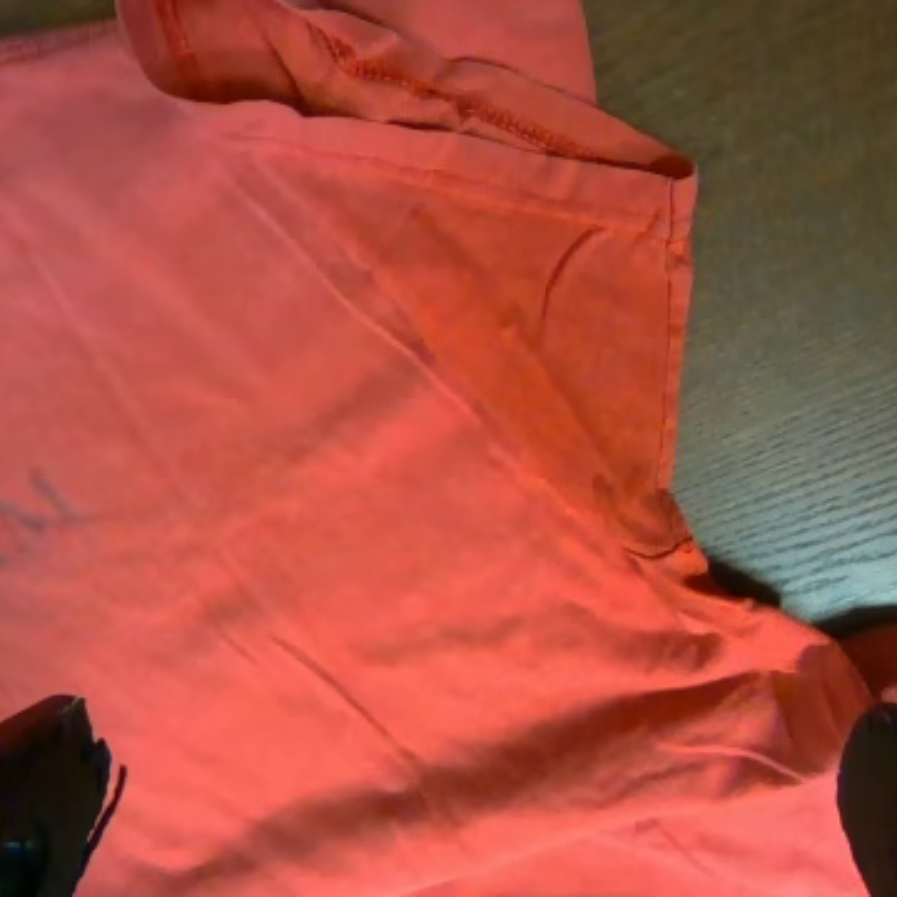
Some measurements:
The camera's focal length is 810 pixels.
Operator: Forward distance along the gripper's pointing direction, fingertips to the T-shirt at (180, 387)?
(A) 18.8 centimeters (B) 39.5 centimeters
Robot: A
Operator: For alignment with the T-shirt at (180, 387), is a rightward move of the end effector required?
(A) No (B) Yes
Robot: A
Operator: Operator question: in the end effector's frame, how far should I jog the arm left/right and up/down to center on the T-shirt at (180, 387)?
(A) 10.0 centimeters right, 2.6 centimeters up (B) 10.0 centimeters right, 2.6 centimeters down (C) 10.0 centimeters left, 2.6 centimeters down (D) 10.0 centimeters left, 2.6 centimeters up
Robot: C
